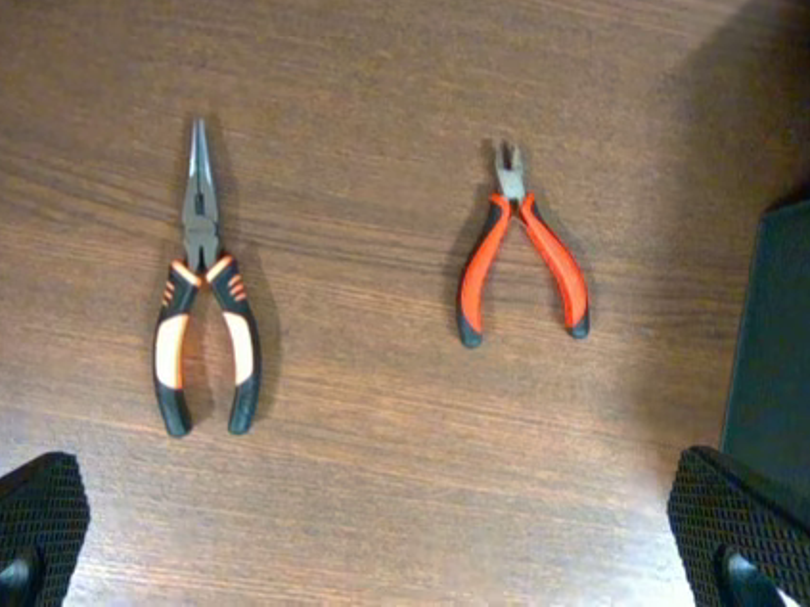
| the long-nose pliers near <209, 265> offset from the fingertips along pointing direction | 21.9 cm |
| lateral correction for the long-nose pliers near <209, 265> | left |
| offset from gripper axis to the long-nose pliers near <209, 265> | left: 8.9 cm, then down: 7.1 cm |
